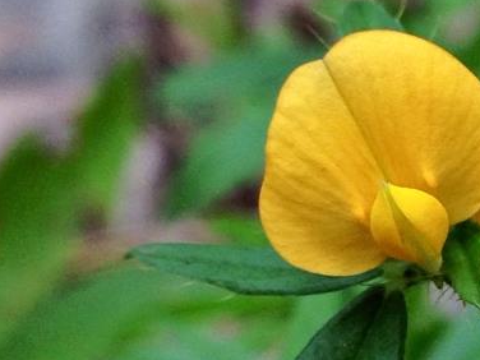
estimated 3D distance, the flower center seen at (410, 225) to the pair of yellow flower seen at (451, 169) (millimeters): 3
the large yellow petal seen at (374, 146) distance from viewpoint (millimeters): 75
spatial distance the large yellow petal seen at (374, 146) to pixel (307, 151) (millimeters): 3
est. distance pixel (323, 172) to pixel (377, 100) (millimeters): 4
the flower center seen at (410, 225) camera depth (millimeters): 74
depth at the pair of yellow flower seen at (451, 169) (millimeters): 74
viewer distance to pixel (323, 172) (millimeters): 75
